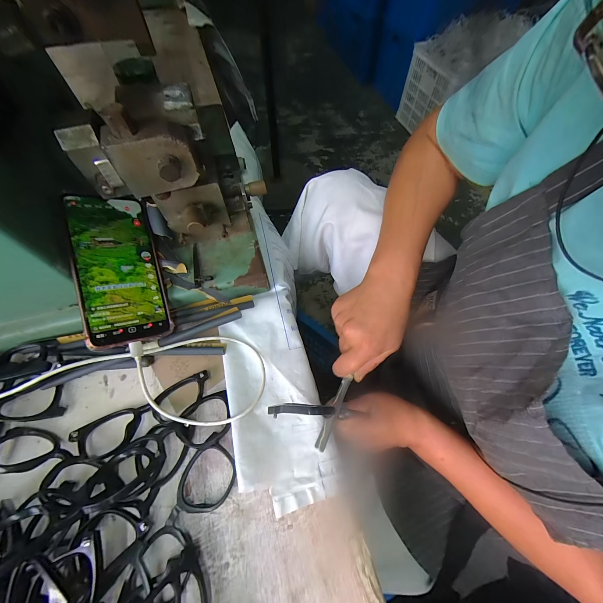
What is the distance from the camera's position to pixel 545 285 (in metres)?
0.167

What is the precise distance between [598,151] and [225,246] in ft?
1.101

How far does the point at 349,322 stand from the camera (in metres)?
0.270

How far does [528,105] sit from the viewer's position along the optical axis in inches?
7.37

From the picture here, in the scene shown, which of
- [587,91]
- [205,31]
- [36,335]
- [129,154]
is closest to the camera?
[587,91]

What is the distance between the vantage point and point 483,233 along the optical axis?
0.216 metres

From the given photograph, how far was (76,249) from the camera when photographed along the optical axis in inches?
10.17

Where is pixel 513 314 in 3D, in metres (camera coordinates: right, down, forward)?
(0.153, 0.010, 0.187)

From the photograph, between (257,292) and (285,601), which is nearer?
(285,601)

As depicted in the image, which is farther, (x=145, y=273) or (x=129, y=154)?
(x=145, y=273)

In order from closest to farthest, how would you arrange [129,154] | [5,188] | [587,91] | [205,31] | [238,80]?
[587,91], [129,154], [5,188], [205,31], [238,80]

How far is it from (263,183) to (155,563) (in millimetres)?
409

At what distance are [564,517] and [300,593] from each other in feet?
0.679

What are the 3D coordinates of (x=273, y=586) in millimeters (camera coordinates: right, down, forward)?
(-24, 242, 220)

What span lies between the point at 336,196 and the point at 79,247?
314mm

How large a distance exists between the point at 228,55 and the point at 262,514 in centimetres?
125.4

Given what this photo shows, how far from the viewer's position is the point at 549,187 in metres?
0.169

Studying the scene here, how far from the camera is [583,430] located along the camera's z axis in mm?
148

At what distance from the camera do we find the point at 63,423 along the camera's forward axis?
0.279 m

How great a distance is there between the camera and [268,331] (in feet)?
1.061

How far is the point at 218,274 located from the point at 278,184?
1.310 m

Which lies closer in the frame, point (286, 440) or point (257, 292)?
point (286, 440)

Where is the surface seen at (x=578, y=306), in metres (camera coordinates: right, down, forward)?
(0.179, 0.004, 0.167)
